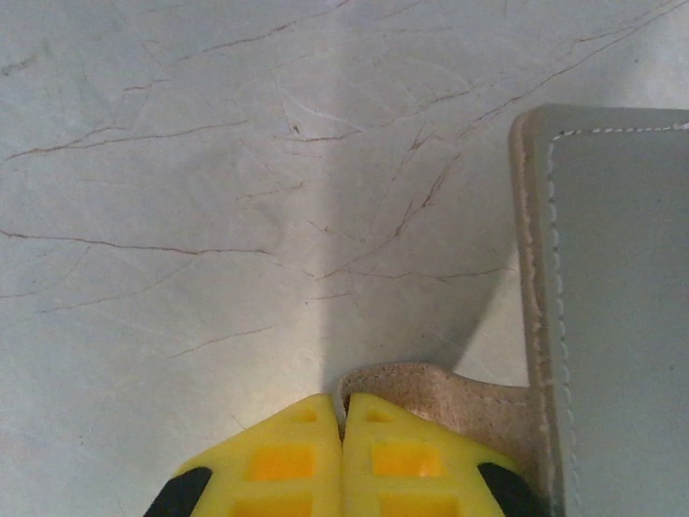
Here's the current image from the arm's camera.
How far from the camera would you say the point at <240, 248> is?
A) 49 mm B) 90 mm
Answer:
B) 90 mm
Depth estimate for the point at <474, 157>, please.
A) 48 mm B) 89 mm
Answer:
B) 89 mm
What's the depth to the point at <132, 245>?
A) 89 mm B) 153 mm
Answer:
A) 89 mm
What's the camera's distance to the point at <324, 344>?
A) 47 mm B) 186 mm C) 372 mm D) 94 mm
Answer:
D) 94 mm
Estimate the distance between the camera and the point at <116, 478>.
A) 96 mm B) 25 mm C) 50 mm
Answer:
A) 96 mm
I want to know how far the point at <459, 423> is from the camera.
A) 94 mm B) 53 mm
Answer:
A) 94 mm
